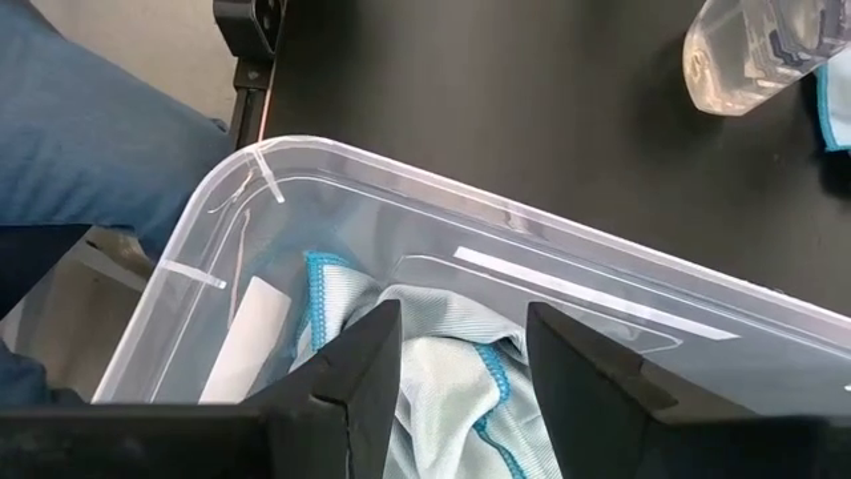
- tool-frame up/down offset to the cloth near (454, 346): 0.05 m down
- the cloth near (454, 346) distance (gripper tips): 0.09 m
